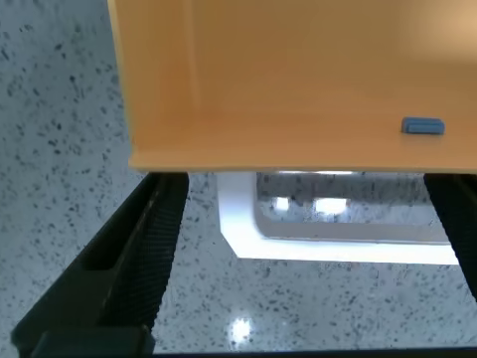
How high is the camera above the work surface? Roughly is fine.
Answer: The camera is at 154 millimeters.
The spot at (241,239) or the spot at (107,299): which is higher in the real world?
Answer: The spot at (107,299) is higher.
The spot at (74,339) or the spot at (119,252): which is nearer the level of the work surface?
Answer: It's the spot at (119,252).
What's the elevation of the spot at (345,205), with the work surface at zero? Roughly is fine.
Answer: Its height is 0 millimeters.
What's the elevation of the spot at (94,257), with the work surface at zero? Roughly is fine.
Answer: It's 95 millimeters up.
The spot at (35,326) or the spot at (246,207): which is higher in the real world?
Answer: It's the spot at (35,326).
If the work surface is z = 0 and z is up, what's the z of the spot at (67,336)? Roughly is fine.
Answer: Its height is 114 millimeters.
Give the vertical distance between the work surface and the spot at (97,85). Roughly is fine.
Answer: Its height is 0 millimeters.
